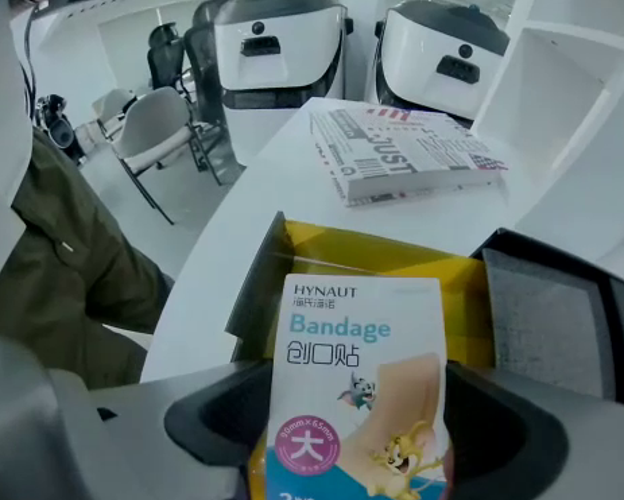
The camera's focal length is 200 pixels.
(1) I want the depth gap: how far behind point (396,357) is point (384,96)?
(a) 382 mm (b) 948 mm (c) 1493 mm (d) 602 mm
Solution: d
(2) Which object, point (233,291) or point (384,333), has more distance to the camera?
(a) point (384,333) (b) point (233,291)
Solution: b
(3) Please tell me the depth of point (347,382) as seen from the camera.
(a) 70 mm (b) 38 mm (c) 21 mm
Solution: a
(4) how far apart point (197,271) and point (384,96)
(a) 248 mm (b) 131 mm (c) 470 mm (d) 890 mm
Solution: d
(5) Estimate how far from the lens point (197,271) is.
(a) 51 mm (b) 180 mm (c) 27 mm (d) 95 mm
Solution: b
